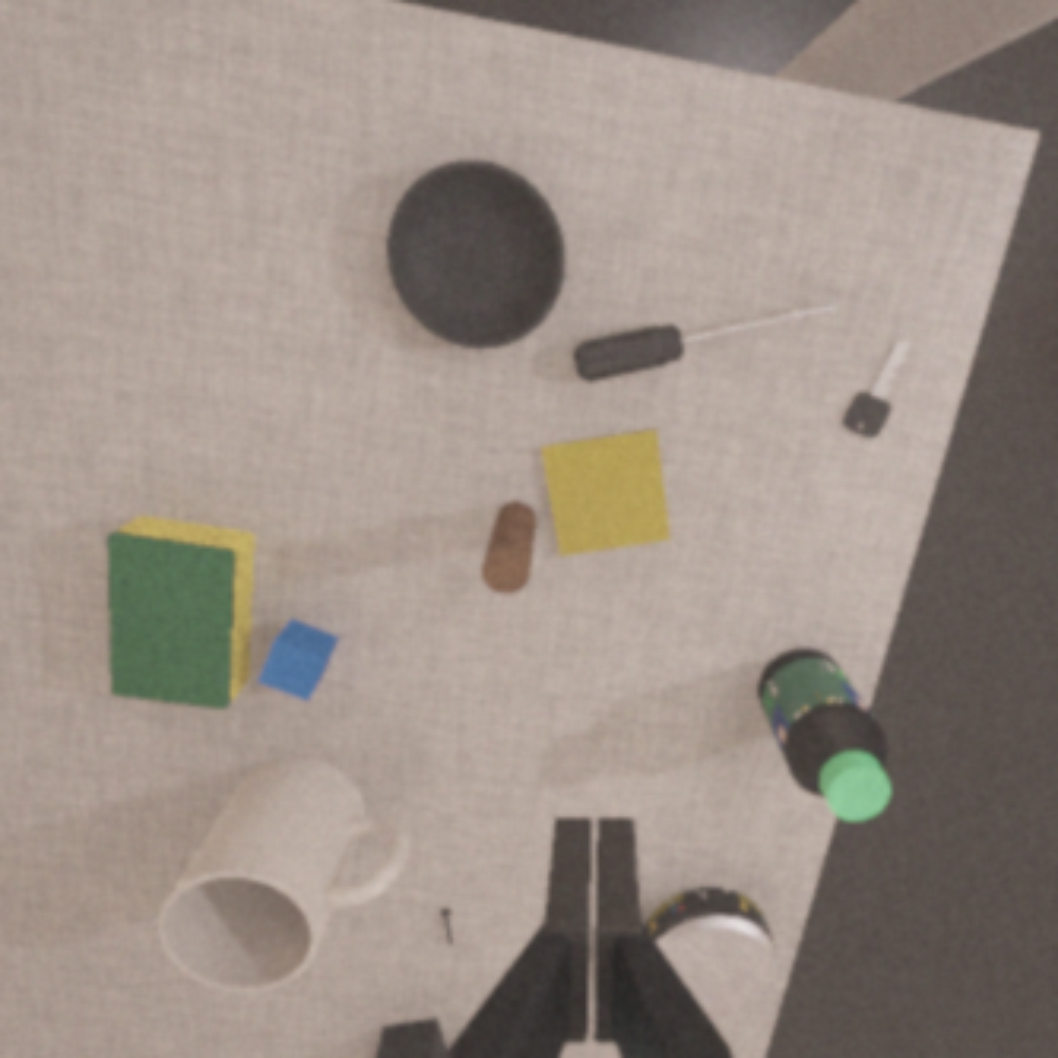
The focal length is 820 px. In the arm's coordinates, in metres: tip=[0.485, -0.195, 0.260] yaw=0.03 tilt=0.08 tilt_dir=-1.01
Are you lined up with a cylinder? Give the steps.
Cylinder: pixel (511, 549)
Going straight down, the gripper lands at: (578, 486)
Offset right in the picture ≈ -0.030 m
Offset up in the picture ≈ -0.010 m
Picture right, in the arm's axes = (cos(yaw), sin(yaw)) = (cos(0.03), sin(0.03)) = (1.000, 0.030)
Picture up, in the arm's axes = (-sin(yaw), cos(yaw)) = (-0.030, 1.000)
Move = offset right × picture right + offset up × picture up = -0.030 × (1.000, 0.030) + (-0.010) × (-0.030, 1.000) = (-0.030, -0.011) m
Target = tip + move = (0.485, -0.195) + (-0.030, -0.011) = (0.455, -0.206) m
Length of the move = √((-0.030)² + (-0.011)²) = 0.032 m
Lined up (within 0.02 m)? 0.032 ≥ 0.02, so no
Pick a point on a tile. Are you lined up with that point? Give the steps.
Tile: pixel (606, 492)
Going straight down, the gripper lands at: (578, 486)
Offset right in the picture ≈ 0.015 m
Offset up in the picture ≈ -0.003 m
Picture right, in the arm's axes = (cos(yaw), sin(yaw)) = (cos(0.03), sin(0.03)) = (1.000, 0.030)
Picture up, in the arm's axes = (-sin(yaw), cos(yaw)) = (-0.030, 1.000)
Move = offset right × picture right + offset up × picture up = 0.015 × (1.000, 0.030) + (-0.003) × (-0.030, 1.000) = (0.015, -0.003) m
Target = tip + move = (0.485, -0.195) + (0.015, -0.003) = (0.500, -0.198) m
Length of the move = √(0.015² + (-0.003)²) = 0.015 m
Lined up (within 0.02 m)? 0.015 < 0.02, so yes
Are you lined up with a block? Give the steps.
Block: pixel (299, 660)
Going straight down, the gripper lands at: (578, 486)
Offset right in the picture ≈ -0.146 m
Offset up in the picture ≈ -0.091 m
Picture right, in the arm's axes = (cos(yaw), sin(yaw)) = (cos(0.03), sin(0.03)) = (1.000, 0.030)
Picture up, in the arm's axes = (-sin(yaw), cos(yaw)) = (-0.030, 1.000)
Move = offset right × picture right + offset up × picture up = -0.146 × (1.000, 0.030) + (-0.091) × (-0.030, 1.000) = (-0.143, -0.095) m
Target = tip + move = (0.485, -0.195) + (-0.143, -0.095) = (0.342, -0.290) m
Length of the move = √((-0.143)² + (-0.095)²) = 0.172 m
Lined up (within 0.02 m)? 0.172 ≥ 0.02, so no
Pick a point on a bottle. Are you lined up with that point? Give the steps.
Bottle: pixel (825, 733)
Going straight down, the gripper lands at: (578, 486)
Offset right in the picture ≈ 0.122 m
Offset up in the picture ≈ -0.105 m
Picture right, in the arm's axes = (cos(yaw), sin(yaw)) = (cos(0.03), sin(0.03)) = (1.000, 0.030)
Picture up, in the arm's axes = (-sin(yaw), cos(yaw)) = (-0.030, 1.000)
Move = offset right × picture right + offset up × picture up = 0.122 × (1.000, 0.030) + (-0.105) × (-0.030, 1.000) = (0.125, -0.101) m
Target = tip + move = (0.485, -0.195) + (0.125, -0.101) = (0.610, -0.296) m
Length of the move = √(0.125² + (-0.101)²) = 0.161 m
Lined up (within 0.02 m)? 0.161 ≥ 0.02, so no
